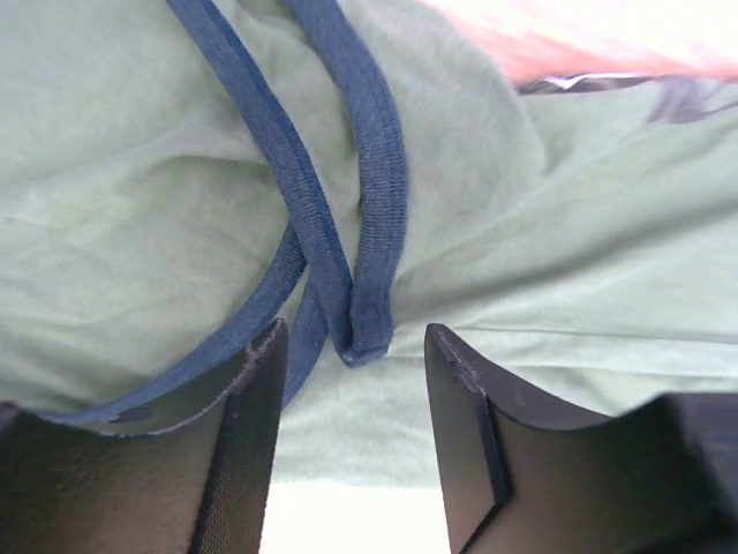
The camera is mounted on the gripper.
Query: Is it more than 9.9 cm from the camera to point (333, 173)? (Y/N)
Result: Y
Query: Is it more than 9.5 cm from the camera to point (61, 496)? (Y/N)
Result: N
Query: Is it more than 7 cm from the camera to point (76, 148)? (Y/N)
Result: Y
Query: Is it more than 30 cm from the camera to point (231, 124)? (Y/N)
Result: N
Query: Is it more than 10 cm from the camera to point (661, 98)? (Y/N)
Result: Y
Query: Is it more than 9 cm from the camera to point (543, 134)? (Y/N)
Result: Y
